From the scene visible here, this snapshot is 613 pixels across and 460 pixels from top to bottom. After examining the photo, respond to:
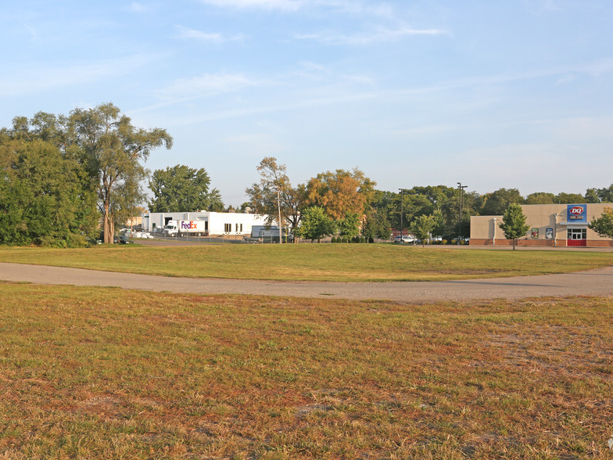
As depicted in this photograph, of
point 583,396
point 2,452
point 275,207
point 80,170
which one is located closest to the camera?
point 2,452

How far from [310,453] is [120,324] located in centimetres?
665

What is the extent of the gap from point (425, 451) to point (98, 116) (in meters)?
64.5

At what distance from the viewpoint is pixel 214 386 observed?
5.99 m

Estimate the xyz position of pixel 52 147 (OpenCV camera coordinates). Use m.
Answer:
(-27.39, -8.90, 55.71)

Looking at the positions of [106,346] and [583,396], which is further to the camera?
[106,346]

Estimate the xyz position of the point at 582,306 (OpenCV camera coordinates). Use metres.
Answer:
(6.87, 1.90, 13.25)

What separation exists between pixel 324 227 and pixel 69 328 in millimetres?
57612

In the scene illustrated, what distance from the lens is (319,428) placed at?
15.5 ft

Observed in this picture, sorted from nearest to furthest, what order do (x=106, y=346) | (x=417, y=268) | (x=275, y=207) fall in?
(x=106, y=346), (x=417, y=268), (x=275, y=207)

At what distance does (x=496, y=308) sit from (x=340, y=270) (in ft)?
67.9

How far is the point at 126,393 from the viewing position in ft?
18.6

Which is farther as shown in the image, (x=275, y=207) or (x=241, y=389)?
(x=275, y=207)

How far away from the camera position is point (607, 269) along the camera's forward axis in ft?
102

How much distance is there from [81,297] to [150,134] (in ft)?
178

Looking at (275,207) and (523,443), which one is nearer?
(523,443)

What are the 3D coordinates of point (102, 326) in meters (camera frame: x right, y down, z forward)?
(-3.75, 1.78, 9.52)

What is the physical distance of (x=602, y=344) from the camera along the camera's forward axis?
862 centimetres

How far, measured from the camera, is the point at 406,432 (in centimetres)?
466

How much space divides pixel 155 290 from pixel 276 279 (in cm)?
745

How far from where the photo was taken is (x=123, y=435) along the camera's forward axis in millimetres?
4457

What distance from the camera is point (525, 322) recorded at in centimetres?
1069

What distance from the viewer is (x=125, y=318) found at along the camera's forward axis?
10570 mm
